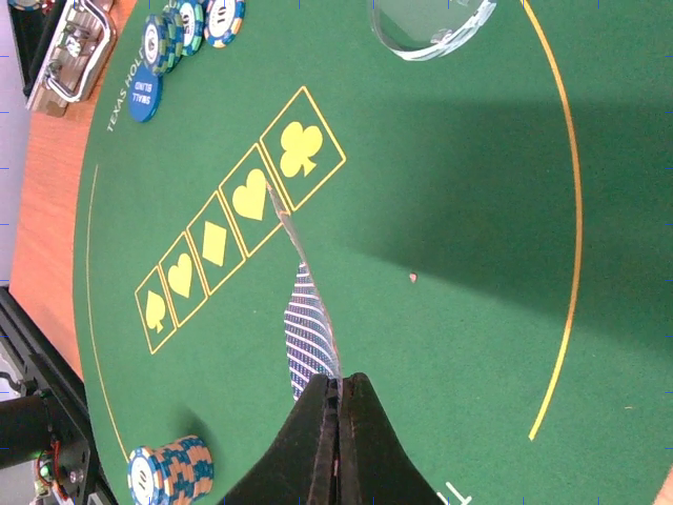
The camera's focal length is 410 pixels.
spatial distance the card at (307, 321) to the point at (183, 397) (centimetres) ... 20.9
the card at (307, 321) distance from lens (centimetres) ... 12.3
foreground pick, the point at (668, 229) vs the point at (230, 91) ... point at (668, 229)
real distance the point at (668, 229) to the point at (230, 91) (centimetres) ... 24.1
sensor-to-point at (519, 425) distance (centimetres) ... 15.1
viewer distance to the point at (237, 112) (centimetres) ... 26.0
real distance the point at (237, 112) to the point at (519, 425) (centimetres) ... 22.9
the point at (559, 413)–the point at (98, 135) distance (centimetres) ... 43.1
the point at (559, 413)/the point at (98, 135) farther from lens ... point at (98, 135)
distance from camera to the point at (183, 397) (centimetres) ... 28.8
